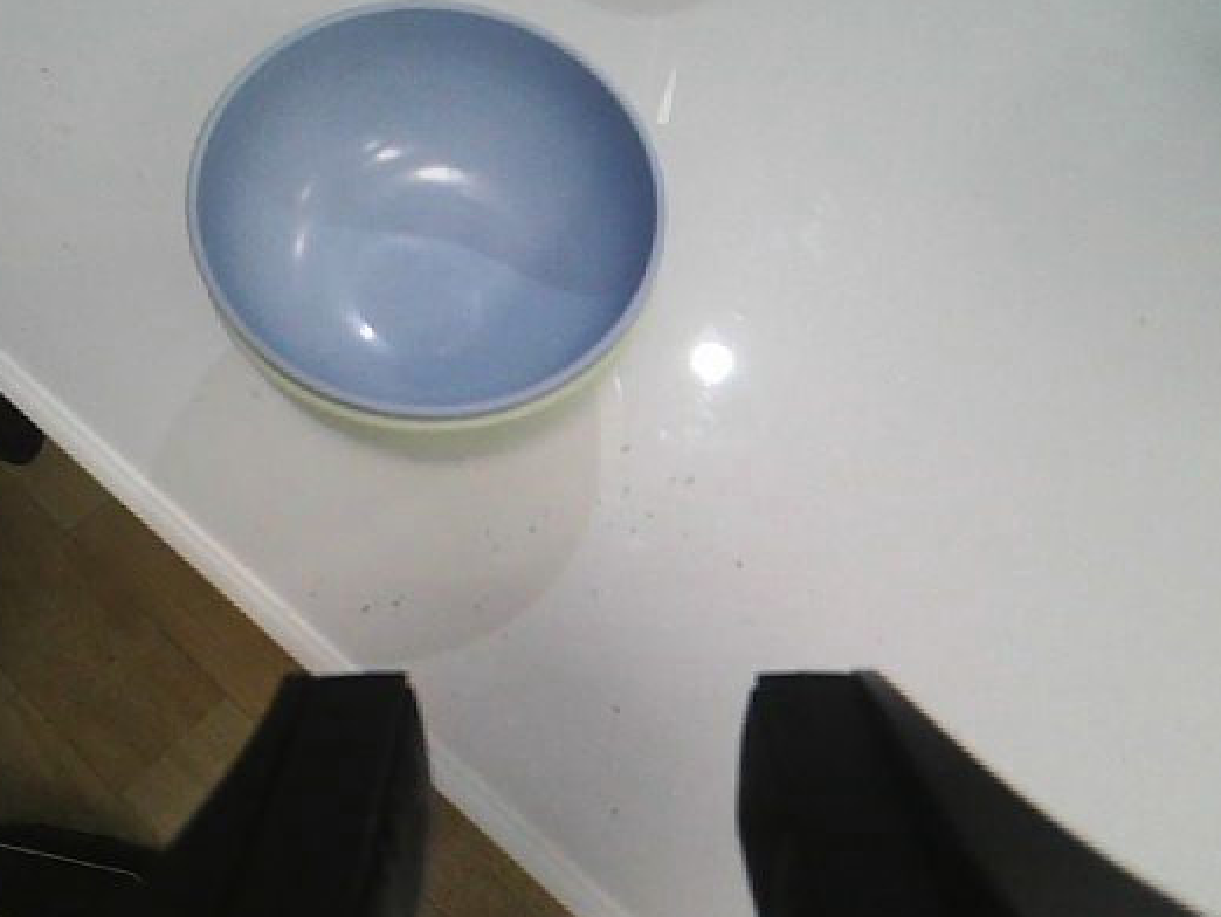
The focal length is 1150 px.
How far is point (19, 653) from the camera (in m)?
1.192
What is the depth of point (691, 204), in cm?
42.2
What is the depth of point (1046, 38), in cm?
47.1
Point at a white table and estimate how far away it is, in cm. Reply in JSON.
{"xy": [939, 338], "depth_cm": 40.0}
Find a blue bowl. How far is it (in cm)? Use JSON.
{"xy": [426, 207], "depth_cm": 38.5}
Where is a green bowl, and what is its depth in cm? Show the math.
Location: (429, 412)
Edge pixels: (190, 215), (658, 215)
Size in the image = 658 - 190 = 468 px
Real size ~ 13.2 cm
Depth = focal length * real size / size in the image = 1150 * 13.2 / 468 = 32.4 cm
